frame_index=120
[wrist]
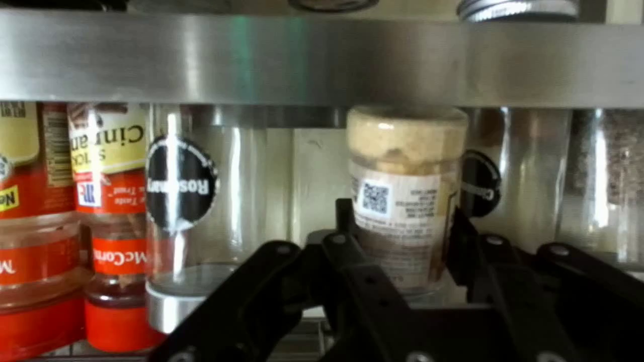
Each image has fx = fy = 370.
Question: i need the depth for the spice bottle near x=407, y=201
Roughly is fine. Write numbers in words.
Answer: Twelve centimetres

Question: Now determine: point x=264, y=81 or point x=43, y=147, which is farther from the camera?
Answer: Point x=43, y=147

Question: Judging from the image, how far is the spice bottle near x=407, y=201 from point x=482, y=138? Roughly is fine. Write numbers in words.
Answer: Six centimetres

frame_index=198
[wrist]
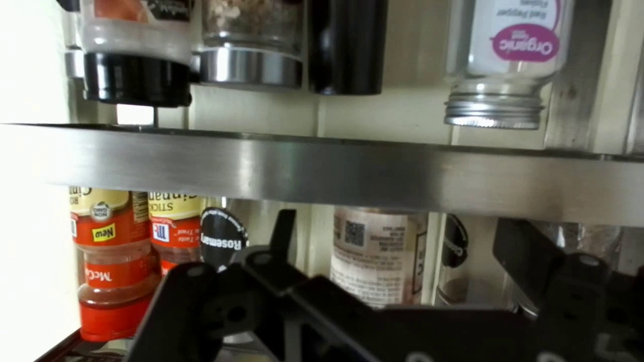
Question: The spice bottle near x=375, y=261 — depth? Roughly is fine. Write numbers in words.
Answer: Sixteen centimetres

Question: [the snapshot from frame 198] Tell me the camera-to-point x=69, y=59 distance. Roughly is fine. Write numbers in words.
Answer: Nineteen centimetres

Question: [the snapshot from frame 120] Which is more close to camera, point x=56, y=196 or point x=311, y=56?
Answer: Point x=311, y=56

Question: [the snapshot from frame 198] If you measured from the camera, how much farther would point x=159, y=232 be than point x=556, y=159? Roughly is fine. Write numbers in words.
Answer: Six centimetres

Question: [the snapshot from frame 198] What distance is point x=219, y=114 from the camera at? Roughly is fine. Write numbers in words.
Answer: Twenty-four centimetres

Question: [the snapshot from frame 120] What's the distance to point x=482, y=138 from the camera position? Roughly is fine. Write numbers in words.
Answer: Sixteen centimetres

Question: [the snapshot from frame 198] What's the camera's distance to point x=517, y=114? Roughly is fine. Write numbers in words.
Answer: Sixteen centimetres

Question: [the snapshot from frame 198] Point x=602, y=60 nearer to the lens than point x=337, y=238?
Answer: No

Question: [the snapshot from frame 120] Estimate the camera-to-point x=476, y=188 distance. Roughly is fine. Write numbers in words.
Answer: Sixteen centimetres

